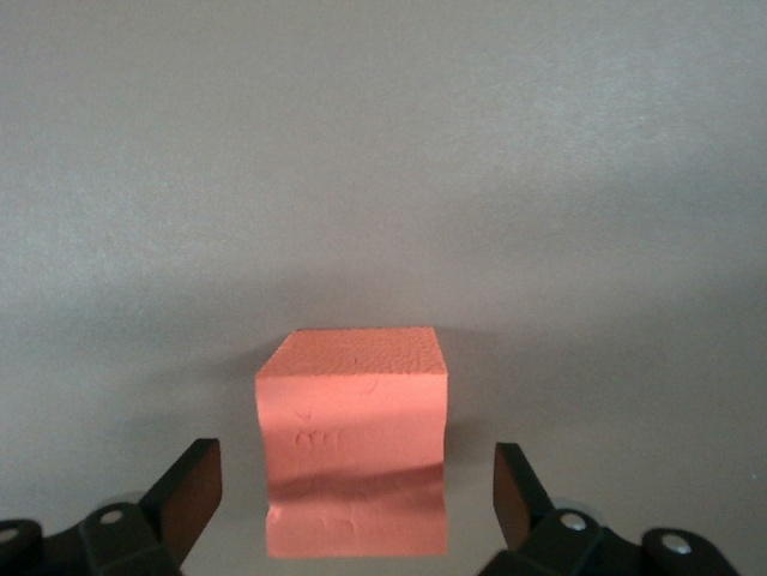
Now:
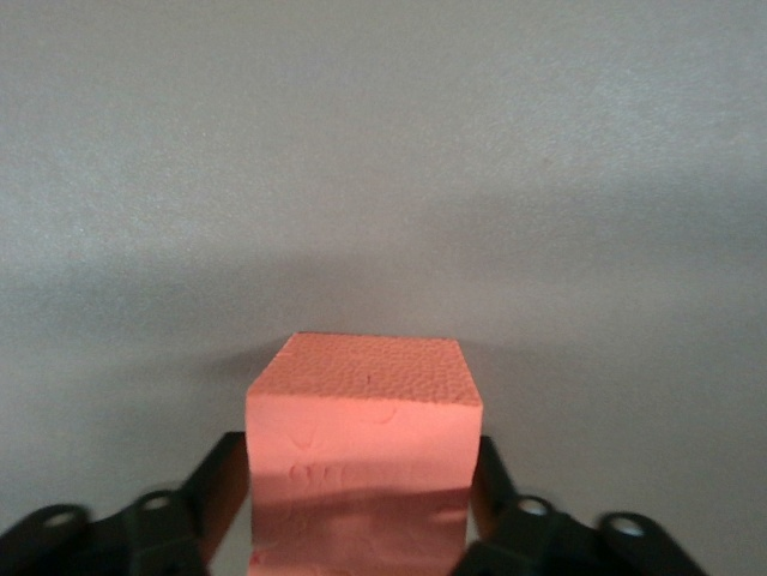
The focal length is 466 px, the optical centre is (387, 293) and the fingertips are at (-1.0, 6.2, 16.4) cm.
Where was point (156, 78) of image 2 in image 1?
[160, 120]
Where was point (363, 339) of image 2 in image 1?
[352, 331]
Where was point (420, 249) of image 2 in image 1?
[395, 250]
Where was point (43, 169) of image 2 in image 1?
[68, 206]
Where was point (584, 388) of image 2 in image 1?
[546, 360]
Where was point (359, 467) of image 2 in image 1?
[351, 430]
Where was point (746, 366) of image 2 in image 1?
[684, 332]
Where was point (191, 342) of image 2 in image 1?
[204, 345]
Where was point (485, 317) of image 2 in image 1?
[456, 305]
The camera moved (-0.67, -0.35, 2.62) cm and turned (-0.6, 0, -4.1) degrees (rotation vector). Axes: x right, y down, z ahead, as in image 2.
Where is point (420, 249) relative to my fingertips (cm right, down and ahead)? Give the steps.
Match in image 1: (395, 250)
Lens distortion: small
Without the rotation = (395, 250) rotated by (0.6, 0, 4.1) degrees = (398, 246)
Disparity in x = 398 − 420 = -22 px
Pixels from centre = 398 − 387 = 11 px
Depth = (focal length × move right − pixels from centre × move ahead) ÷ disparity = (466 × (-0.67) − 11 × 2.62) ÷ (-22) = (-312.22 − 28.82) ÷ (-22) = -341.04 ÷ (-22) = 15.5 cm
Right of the camera = (x − centre x) × depth ÷ focal length = (420 − 387) × 15.5 ÷ 466 = 1.1 cm
Down from the camera = (y − centre y) × depth ÷ focal length = (249 − 293) × 15.5 ÷ 466 = -1.5 cm
Offset = (right, down, depth) − fingertips = (1.1, -1.5, 15.5) − (-1.0, 6.2, 16.4) = (2.1, -7.7, -0.9) cm
Would closing now pinch that exact spot? no
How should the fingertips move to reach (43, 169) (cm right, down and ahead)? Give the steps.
Match in image 1: (68, 206)
Lens distortion: small
Without the rotation = (68, 206) rotated by (0.6, 0, 4.1) degrees = (75, 178)
Disparity in x = 75 − 43 = 32 px
Pixels from centre = 75 − 387 = -312 px
Depth = (focal length × move right − pixels from centre × move ahead) ÷ disparity = (466 × (-0.67) − (-312) × 2.62) ÷ 32 = (-312.22 − (-817.44)) ÷ 32 = 505.22 ÷ 32 = 15.8 cm
Right of the camera = (x − centre x) × depth ÷ focal length = (43 − 387) × 15.8 ÷ 466 = -11.7 cm
Down from the camera = (y − centre y) × depth ÷ focal length = (169 − 293) × 15.8 ÷ 466 = -4.2 cm
Offset = (right, down, depth) − fingertips = (-11.7, -4.2, 15.8) − (-1.0, 6.2, 16.4) = (-10.7, -10.4, -0.6) cm
Would closing now pinch that exact spot? no
